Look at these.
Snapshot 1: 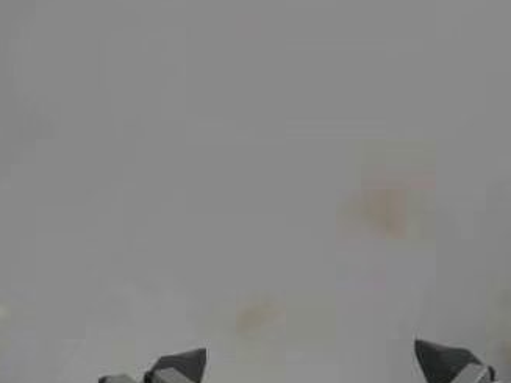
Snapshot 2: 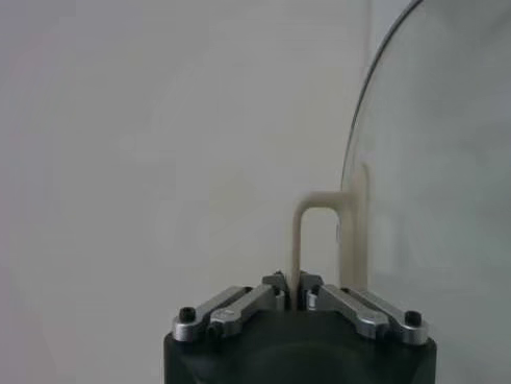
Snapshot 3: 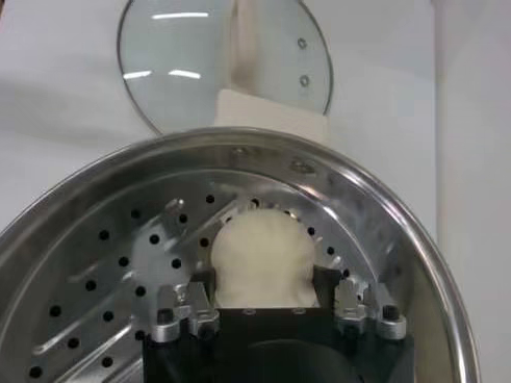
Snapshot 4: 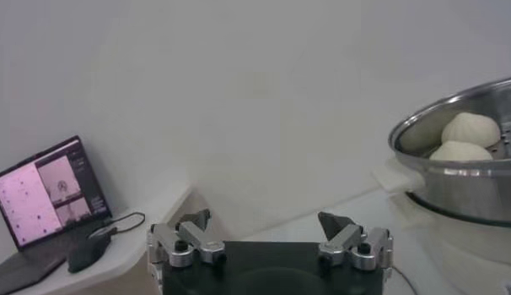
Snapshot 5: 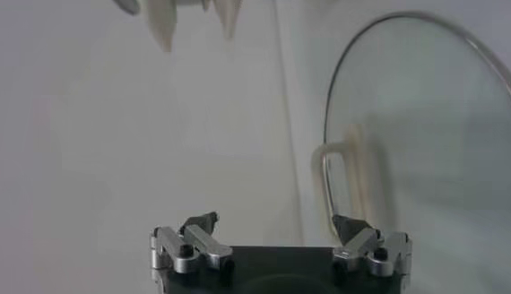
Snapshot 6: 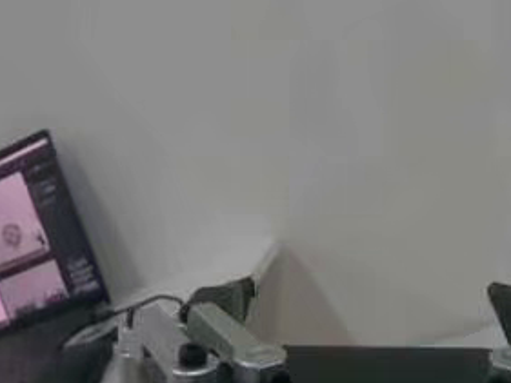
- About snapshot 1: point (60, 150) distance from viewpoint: 73.1 centimetres.
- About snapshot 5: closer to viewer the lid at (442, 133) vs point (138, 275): The lid at (442, 133).
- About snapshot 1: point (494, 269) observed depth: 72.2 centimetres.
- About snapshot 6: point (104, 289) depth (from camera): 87.0 centimetres.
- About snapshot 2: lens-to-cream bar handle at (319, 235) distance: 55.3 centimetres.
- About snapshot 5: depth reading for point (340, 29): 31.7 centimetres.
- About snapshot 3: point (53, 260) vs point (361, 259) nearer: Point (53, 260).
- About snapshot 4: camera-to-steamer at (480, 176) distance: 27.6 centimetres.
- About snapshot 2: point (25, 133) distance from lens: 55.6 centimetres.
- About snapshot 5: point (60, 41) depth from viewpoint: 54.6 centimetres.
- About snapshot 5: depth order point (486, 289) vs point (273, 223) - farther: Point (273, 223).
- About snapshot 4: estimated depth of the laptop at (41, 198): 82.1 centimetres.
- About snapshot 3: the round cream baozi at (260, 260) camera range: 22.6 centimetres.
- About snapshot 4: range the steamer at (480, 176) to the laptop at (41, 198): 103.2 centimetres.
